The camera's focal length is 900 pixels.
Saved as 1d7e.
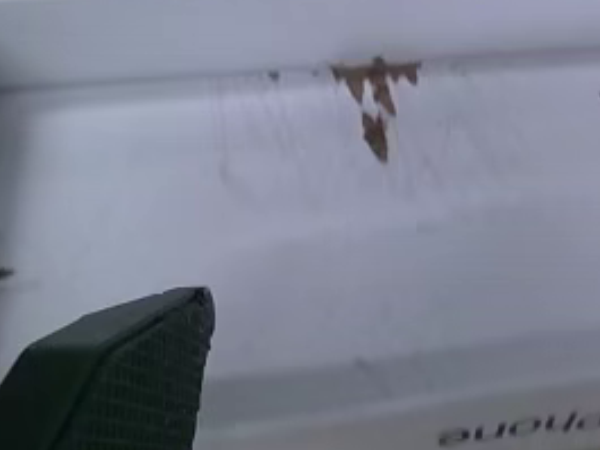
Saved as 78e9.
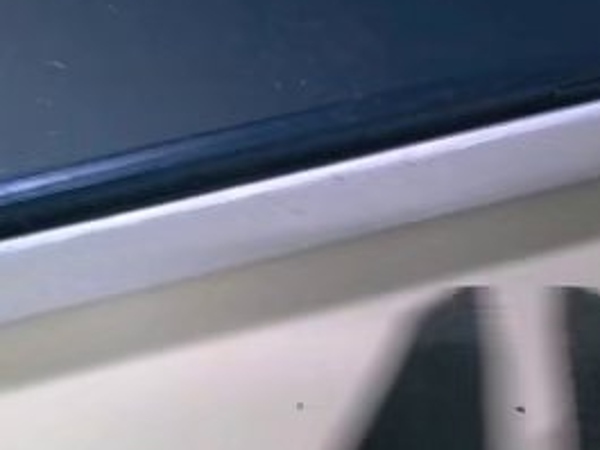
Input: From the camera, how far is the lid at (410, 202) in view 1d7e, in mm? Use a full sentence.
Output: Looking through the camera, the lid at (410, 202) in view 1d7e is about 172 mm away.
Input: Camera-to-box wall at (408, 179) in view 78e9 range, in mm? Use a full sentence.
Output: The box wall at (408, 179) in view 78e9 has a depth from the camera of 120 mm.
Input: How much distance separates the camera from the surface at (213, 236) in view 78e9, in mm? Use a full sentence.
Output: The photo places the surface at (213, 236) in view 78e9 at a depth of 123 mm.
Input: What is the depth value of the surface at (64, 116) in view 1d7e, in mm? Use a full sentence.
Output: Along the camera's viewing axis, the surface at (64, 116) in view 1d7e is 190 mm out.
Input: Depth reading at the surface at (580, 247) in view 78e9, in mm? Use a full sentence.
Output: The range from the camera to the surface at (580, 247) in view 78e9 is 121 mm.
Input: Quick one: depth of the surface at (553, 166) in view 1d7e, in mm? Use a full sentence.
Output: From where the picture was taken, the surface at (553, 166) in view 1d7e is about 177 mm away.
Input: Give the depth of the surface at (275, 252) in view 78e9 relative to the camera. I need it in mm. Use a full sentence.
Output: By my estimate, the surface at (275, 252) in view 78e9 is 126 mm from the camera.
